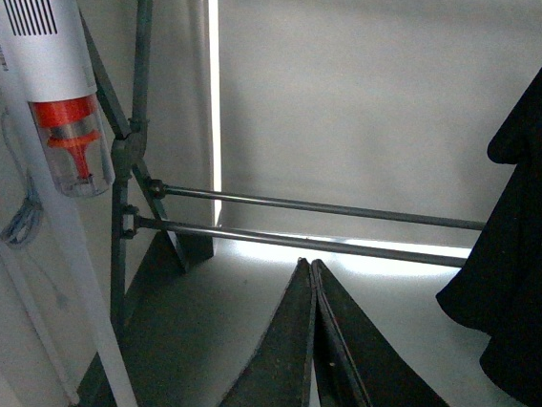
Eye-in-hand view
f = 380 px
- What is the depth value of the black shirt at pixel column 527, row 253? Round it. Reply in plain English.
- Close to 28 in.
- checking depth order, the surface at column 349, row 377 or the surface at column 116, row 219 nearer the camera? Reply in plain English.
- The surface at column 349, row 377, by the look of it.
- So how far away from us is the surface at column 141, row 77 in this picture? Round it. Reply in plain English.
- I'd say 36 in.
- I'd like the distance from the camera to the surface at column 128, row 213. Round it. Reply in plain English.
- Roughly 38 in from the viewpoint.
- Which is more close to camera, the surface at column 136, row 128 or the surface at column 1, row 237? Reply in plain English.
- The surface at column 1, row 237 is closest.
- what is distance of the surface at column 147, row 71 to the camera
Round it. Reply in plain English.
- Looks like 36 in.
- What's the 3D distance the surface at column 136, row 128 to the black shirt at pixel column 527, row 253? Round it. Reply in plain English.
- ~36 in
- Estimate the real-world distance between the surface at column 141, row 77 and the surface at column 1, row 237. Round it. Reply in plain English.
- My estimate is 19 in.
